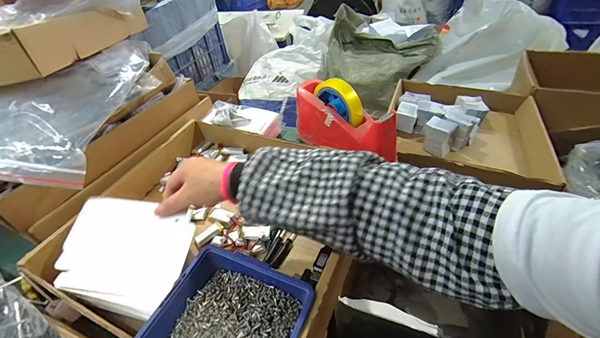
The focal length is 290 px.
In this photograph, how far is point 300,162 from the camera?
0.321 m

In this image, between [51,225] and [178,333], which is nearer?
[178,333]

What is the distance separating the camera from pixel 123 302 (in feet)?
1.057

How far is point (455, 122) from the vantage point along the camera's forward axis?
715 millimetres

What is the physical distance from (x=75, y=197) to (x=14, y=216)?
0.227 ft

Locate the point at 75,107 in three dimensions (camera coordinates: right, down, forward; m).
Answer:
(-0.325, -0.089, 0.426)

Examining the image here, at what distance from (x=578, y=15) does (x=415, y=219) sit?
260.0cm

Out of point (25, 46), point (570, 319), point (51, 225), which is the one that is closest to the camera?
point (570, 319)

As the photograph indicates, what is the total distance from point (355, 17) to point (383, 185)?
1.299m

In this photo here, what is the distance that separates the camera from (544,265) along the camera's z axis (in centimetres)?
19.2

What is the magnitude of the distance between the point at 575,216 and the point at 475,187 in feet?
0.209

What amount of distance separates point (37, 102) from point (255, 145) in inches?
12.59

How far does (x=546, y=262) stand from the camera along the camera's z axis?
191 mm

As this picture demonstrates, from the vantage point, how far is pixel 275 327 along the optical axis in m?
0.299

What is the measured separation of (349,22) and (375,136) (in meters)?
1.028

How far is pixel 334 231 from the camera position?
11.07 inches

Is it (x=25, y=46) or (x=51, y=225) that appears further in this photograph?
(x=51, y=225)

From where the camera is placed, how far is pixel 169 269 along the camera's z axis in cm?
33.7

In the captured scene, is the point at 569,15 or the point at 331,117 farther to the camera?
the point at 569,15

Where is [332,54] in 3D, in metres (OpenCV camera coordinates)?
(0.144, -0.504, 1.294)

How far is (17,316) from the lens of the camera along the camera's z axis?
10.66 inches

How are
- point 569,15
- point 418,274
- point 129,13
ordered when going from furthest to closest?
point 569,15
point 129,13
point 418,274

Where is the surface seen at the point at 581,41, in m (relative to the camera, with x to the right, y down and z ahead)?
(1.894, -0.858, 1.981)
